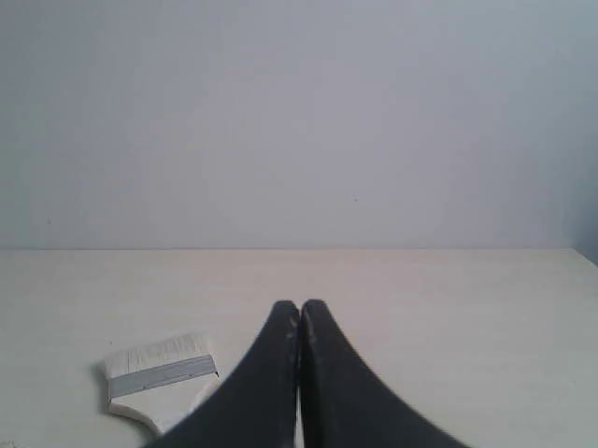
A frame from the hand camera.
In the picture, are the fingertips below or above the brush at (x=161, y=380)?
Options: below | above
above
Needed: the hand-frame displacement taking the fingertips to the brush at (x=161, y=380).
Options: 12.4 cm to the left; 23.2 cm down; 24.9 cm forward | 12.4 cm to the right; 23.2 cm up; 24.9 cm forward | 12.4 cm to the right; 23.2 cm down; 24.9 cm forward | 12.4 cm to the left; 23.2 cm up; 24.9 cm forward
12.4 cm to the left; 23.2 cm down; 24.9 cm forward
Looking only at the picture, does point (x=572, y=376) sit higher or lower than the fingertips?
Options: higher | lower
lower
